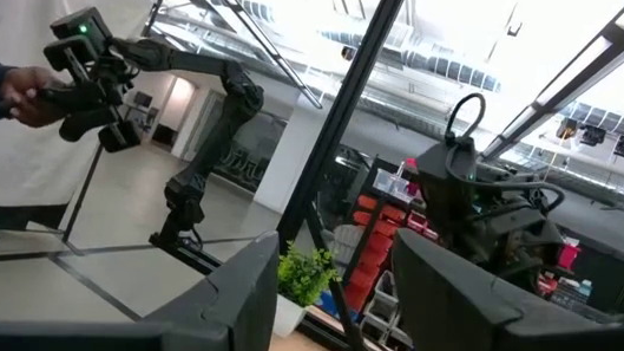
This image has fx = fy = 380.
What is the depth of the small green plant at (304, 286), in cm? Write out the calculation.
Physical span ≈ 10.1 cm
Edge pixels: (301, 306), (312, 251)
Apparent span = √((312 − 301)² + (306 − 251)²) = 56 px
Distance = focal length × physical span / apparent span = 380 × 10.1 / 56 = 68.5 cm
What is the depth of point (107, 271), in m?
2.425
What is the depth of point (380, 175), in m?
2.869
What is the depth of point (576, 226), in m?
4.062
